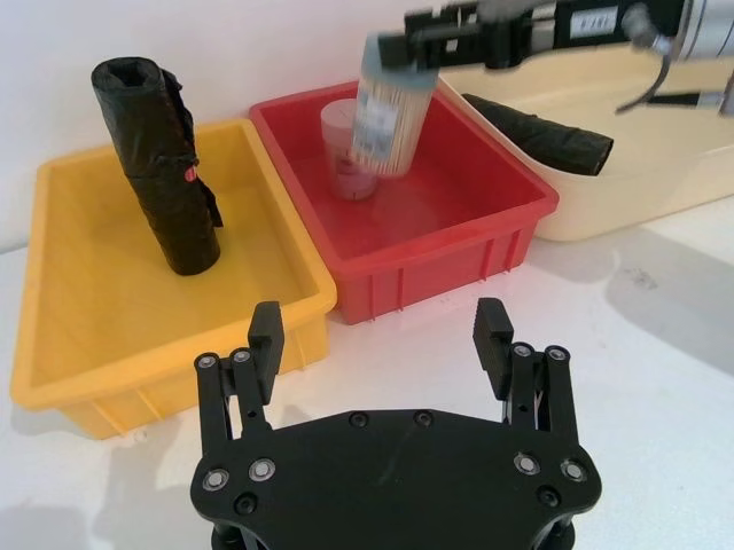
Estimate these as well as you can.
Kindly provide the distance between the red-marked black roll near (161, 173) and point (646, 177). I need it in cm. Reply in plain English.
Going straight from the red-marked black roll near (161, 173) to point (646, 177) covers 36.0 cm.
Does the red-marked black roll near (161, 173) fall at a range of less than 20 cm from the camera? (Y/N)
N
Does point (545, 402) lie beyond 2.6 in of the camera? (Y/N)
Y
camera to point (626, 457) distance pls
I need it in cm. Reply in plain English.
Point (626, 457) is at a depth of 27.2 cm.
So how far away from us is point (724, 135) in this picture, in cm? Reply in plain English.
The depth of point (724, 135) is 50.1 cm.
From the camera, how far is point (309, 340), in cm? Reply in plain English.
Looking through the camera, point (309, 340) is about 29.6 cm away.
